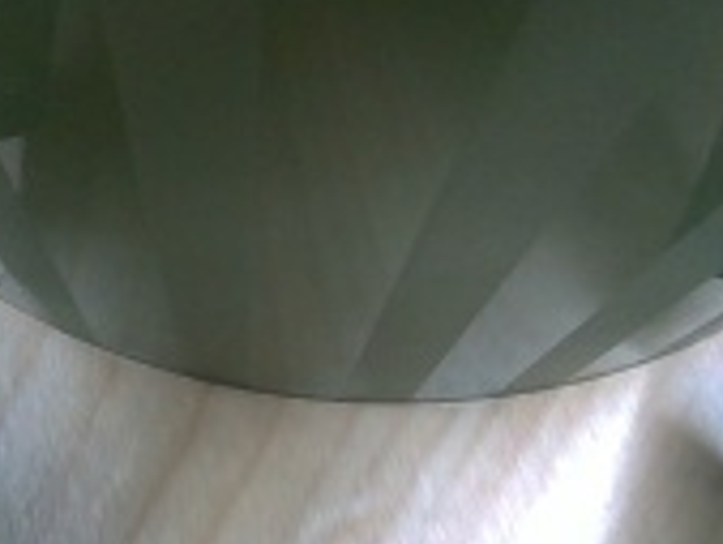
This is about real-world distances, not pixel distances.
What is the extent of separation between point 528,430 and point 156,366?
0.040 m

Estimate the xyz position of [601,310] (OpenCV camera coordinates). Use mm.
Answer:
(20, 3, 83)

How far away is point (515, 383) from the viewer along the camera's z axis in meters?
0.098

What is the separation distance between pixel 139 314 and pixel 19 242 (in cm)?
1.3

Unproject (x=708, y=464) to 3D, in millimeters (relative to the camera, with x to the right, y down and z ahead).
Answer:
(36, 20, 102)

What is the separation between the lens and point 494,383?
0.097m

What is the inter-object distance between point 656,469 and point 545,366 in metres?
0.018

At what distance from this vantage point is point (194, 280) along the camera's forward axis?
0.256ft

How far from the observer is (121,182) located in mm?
66

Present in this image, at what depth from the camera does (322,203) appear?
65mm

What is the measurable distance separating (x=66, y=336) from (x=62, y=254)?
0.85 inches

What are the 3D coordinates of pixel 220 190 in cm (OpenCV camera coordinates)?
(-1.0, -0.6, 6.5)

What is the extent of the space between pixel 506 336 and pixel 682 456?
0.097ft

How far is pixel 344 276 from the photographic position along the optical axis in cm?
7.4

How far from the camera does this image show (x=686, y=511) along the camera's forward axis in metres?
0.100

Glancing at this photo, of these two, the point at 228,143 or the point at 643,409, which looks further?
the point at 643,409

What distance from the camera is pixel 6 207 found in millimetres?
74

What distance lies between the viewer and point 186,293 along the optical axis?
0.081 meters
